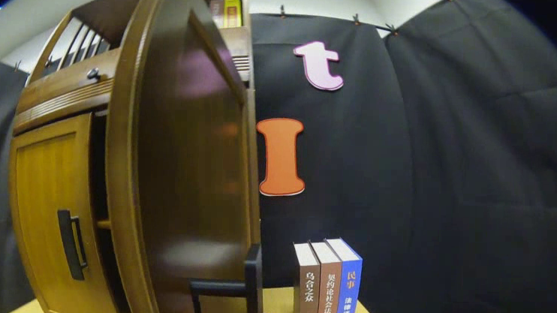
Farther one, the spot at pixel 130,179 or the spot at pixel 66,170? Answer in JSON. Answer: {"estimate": "spot at pixel 66,170"}
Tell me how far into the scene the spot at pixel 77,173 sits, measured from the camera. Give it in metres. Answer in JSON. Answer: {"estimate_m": 0.326}
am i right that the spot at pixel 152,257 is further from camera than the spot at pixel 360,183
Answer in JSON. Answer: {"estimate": false}
